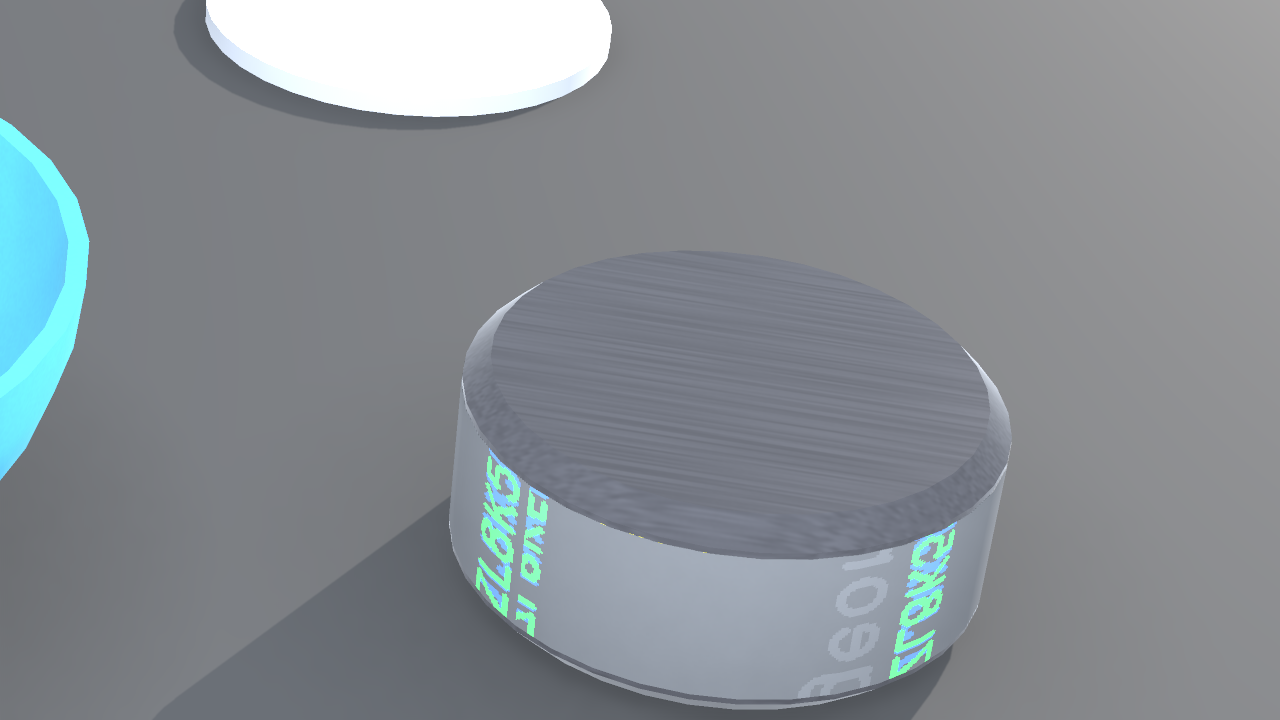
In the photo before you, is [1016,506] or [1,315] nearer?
[1,315]

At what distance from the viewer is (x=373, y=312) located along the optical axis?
1.712 feet

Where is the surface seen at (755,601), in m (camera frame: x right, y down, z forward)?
(0.017, 0.035, 0.418)

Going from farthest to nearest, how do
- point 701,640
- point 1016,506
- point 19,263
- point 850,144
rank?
1. point 850,144
2. point 1016,506
3. point 19,263
4. point 701,640

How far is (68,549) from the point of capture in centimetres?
45.0

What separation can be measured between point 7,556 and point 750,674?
4.56 inches

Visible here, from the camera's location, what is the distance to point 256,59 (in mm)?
597

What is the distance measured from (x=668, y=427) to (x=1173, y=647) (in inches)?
3.58

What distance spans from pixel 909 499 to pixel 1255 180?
21.2 centimetres

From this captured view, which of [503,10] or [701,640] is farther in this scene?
[503,10]

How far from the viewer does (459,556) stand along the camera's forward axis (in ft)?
1.476

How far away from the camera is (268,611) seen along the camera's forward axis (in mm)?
442

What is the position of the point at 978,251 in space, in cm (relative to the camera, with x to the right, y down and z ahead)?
(6.6, -2.1, 56.7)

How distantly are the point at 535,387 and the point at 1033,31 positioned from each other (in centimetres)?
25.8

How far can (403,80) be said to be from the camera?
1.951 ft

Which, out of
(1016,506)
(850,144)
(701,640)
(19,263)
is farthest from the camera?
(850,144)

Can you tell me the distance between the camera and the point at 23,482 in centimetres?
46.4

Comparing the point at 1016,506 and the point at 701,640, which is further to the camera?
the point at 1016,506

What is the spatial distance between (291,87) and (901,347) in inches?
7.14

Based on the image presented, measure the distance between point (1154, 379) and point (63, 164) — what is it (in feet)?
0.685

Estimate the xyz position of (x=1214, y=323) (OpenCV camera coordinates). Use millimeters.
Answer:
(108, -7, 552)

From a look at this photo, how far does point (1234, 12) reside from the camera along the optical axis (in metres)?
0.683

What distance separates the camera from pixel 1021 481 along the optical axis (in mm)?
497
